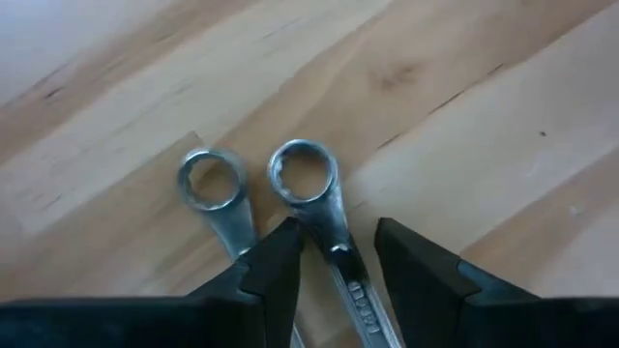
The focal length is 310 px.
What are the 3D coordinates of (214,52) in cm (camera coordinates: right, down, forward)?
(-3.3, -4.2, 10.6)

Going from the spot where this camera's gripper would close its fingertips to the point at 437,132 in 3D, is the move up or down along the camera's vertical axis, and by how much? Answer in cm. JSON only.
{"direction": "up", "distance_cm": 3.4}

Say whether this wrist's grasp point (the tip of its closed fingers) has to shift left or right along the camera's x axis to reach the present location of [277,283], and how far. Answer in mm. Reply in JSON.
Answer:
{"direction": "left", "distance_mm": 18}

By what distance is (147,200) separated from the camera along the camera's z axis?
109mm

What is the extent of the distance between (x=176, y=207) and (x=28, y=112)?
0.062 metres

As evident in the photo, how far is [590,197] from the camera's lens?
0.347 ft

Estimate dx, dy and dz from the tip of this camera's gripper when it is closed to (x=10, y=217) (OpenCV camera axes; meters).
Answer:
(-0.117, -0.005, 0.001)

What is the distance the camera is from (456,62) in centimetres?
10.5

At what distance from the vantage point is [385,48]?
0.105 metres

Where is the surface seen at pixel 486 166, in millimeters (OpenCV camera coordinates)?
(59, -3, 106)

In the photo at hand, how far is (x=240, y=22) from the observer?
0.347 feet

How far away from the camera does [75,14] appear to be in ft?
0.350

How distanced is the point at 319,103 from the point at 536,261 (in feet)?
0.303

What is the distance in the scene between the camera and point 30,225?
0.361ft

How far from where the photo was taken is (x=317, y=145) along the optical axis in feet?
0.337

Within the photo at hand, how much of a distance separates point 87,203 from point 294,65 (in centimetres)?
8.7

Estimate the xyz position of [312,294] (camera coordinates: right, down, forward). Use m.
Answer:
(0.000, 0.041, 0.109)

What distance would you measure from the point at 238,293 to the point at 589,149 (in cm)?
12.2

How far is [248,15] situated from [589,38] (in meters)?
0.115

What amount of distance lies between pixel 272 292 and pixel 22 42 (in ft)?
0.406

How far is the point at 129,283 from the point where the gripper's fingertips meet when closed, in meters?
0.078

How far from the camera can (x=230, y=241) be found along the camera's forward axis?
0.104 m
